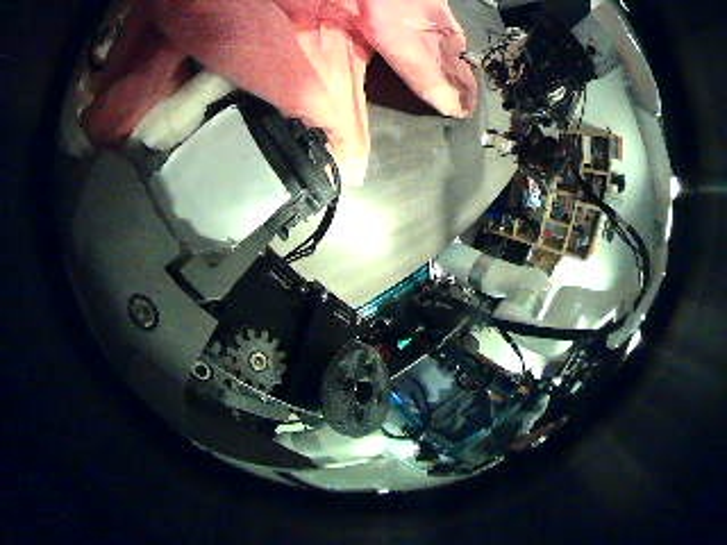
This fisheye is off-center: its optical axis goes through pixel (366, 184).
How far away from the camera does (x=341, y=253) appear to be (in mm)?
224

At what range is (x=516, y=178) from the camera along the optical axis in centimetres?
128.4

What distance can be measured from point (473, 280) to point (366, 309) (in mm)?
281

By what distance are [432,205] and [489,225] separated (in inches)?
99.66

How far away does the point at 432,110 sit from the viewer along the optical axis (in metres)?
0.27

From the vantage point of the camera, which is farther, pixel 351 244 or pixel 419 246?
pixel 419 246

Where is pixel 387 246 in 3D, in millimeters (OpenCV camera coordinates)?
(33, 98, 259)

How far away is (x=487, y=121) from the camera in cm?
36.1

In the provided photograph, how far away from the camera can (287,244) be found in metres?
0.19

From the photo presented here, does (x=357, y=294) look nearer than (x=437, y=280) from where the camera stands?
Yes

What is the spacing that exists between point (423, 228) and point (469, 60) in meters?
0.29

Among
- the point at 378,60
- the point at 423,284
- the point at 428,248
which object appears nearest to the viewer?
the point at 378,60

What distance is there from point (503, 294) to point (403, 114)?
1.439 ft

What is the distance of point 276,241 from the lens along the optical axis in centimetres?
18.0

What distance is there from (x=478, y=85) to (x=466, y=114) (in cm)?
14.2

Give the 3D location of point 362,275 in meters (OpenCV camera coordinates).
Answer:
(-0.006, 0.143, 0.246)

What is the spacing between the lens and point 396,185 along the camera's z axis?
0.25 m

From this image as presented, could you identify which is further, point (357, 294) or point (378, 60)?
point (357, 294)

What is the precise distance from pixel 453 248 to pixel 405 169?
331mm

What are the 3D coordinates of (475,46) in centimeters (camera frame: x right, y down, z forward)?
(28.7, -36.0, 31.7)

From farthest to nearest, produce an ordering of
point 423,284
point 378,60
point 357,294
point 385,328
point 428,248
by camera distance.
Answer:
point 423,284
point 385,328
point 428,248
point 357,294
point 378,60

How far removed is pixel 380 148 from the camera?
0.23 meters

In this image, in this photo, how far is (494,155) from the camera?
399mm
